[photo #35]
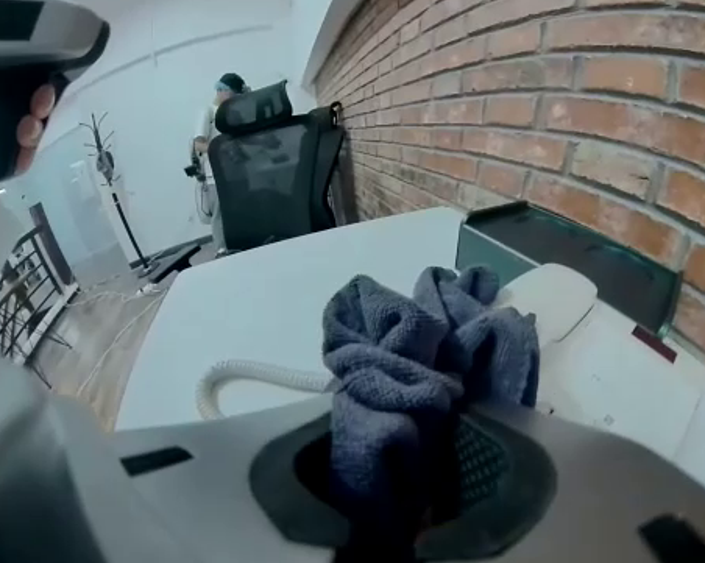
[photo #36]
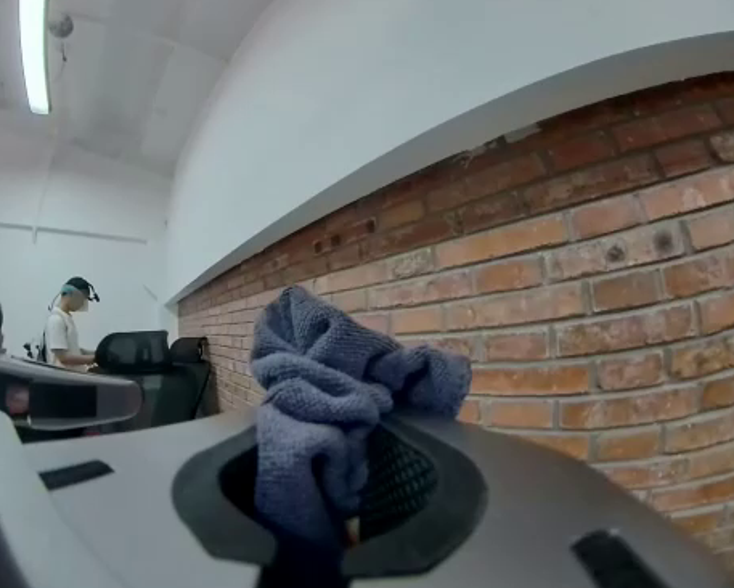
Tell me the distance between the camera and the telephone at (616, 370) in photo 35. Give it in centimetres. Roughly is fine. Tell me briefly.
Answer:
8 centimetres from the camera.
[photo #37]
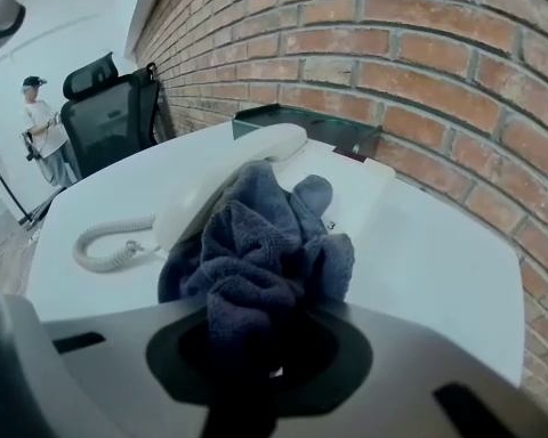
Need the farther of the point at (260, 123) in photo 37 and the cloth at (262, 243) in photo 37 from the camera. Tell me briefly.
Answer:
The point at (260, 123) in photo 37.
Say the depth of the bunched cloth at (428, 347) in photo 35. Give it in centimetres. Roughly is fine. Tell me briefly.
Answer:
Around 8 centimetres.
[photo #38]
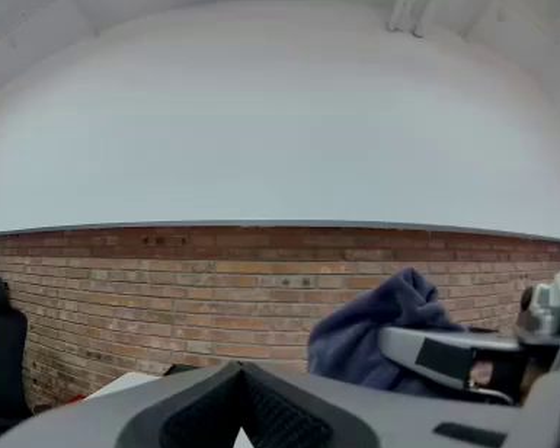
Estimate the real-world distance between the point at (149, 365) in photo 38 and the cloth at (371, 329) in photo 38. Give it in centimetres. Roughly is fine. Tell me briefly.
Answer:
I get 104 centimetres.
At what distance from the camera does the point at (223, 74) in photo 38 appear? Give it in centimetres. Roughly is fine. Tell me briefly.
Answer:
100 centimetres, roughly.
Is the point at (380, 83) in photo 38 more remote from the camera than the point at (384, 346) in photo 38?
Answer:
yes
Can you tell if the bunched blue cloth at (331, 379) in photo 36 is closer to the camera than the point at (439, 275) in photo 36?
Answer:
yes
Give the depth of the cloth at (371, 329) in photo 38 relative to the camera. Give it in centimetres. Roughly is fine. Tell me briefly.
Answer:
16 centimetres from the camera.
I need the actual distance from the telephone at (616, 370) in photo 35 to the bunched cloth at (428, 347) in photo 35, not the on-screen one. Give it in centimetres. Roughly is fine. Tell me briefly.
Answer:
~14 centimetres
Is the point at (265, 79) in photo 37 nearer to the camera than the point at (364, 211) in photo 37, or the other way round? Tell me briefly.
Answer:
The point at (364, 211) in photo 37 is nearer.
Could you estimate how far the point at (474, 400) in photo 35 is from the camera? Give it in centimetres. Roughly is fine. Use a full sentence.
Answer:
The camera is 8 centimetres from the point at (474, 400) in photo 35.
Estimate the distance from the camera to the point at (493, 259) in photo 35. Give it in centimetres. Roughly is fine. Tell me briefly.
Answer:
It's about 23 centimetres away.
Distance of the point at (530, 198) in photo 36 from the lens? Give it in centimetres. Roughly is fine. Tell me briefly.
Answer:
It's roughly 36 centimetres from the lens.
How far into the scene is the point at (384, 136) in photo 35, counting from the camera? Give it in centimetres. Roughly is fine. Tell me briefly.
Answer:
Maybe 78 centimetres.
